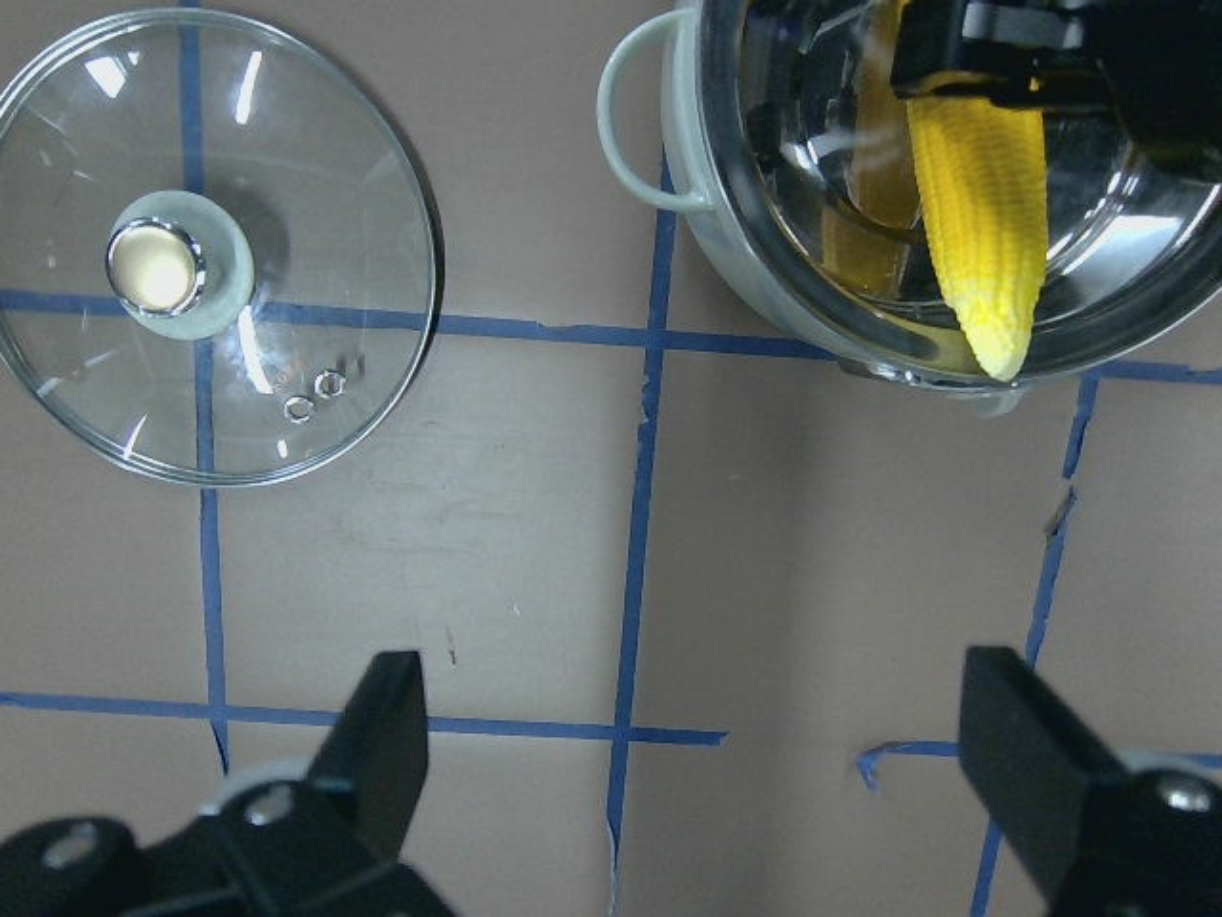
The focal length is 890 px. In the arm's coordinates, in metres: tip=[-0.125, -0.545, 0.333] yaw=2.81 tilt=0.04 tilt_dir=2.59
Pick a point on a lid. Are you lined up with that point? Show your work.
Lid: pixel (222, 234)
Going straight down, the gripper lands at: (635, 397)
Offset right in the picture ≈ -0.194 m
Offset up in the picture ≈ 0.087 m
Picture right, in the arm's axes = (cos(yaw), sin(yaw)) = (cos(2.81), sin(2.81)) = (-0.946, 0.326)
Picture up, in the arm's axes = (-sin(yaw), cos(yaw)) = (-0.326, -0.946)
Move = offset right × picture right + offset up × picture up = -0.194 × (-0.946, 0.326) + 0.087 × (-0.326, -0.946) = (0.155, -0.146) m
New position = tip + move = (-0.125, -0.545) + (0.155, -0.146) = (0.030, -0.691) m
Length of the move = √(0.155² + (-0.146)²) = 0.213 m
Lined up (within 0.02 m)? 0.213 ≥ 0.02, so no
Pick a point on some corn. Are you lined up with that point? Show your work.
Corn: pixel (978, 151)
Going straight down, the gripper lands at: (635, 397)
Offset right in the picture ≈ 0.123 m
Offset up in the picture ≈ 0.109 m
Picture right, in the arm's axes = (cos(yaw), sin(yaw)) = (cos(2.81), sin(2.81)) = (-0.946, 0.326)
Picture up, in the arm's axes = (-sin(yaw), cos(yaw)) = (-0.326, -0.946)
Move = offset right × picture right + offset up × picture up = 0.123 × (-0.946, 0.326) + 0.109 × (-0.326, -0.946) = (-0.152, -0.063) m
New position = tip + move = (-0.125, -0.545) + (-0.152, -0.063) = (-0.277, -0.608) m
Length of the move = √((-0.152)² + (-0.063)²) = 0.165 m
Lined up (within 0.02 m)? 0.165 ≥ 0.02, so no
